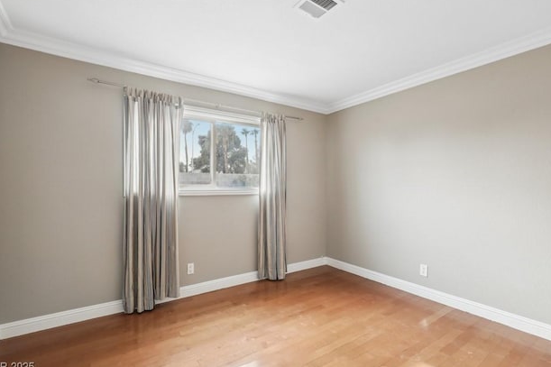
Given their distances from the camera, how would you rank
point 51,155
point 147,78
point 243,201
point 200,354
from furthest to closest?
point 243,201
point 147,78
point 51,155
point 200,354

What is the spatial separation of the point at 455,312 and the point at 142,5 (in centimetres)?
394

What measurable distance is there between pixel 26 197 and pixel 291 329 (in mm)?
2612

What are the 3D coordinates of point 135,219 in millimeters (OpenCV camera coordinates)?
(-1436, 370, 2711)

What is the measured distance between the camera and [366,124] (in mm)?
3852

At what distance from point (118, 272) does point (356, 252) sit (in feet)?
10.1

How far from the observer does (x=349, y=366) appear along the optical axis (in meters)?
1.91

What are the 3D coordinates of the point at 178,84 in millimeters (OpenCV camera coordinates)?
(-1132, -1150, 3084)

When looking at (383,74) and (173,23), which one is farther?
(383,74)

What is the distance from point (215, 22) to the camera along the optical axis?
2146mm

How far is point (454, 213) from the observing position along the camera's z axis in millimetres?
2889

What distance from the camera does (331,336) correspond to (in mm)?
2296

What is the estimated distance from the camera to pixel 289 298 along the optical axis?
3096mm

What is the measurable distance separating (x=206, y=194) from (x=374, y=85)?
2.58m

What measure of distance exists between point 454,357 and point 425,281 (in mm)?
1179

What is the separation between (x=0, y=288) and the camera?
2.18 metres

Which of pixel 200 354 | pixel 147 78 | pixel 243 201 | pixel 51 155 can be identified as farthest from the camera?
pixel 243 201

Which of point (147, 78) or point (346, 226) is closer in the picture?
point (147, 78)

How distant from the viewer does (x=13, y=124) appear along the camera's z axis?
7.40 feet

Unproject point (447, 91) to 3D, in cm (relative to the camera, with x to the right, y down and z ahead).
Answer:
(189, -101, 297)

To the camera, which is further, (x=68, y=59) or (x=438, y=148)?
(x=438, y=148)

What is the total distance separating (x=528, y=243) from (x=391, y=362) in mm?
1676

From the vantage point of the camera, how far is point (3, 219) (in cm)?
220
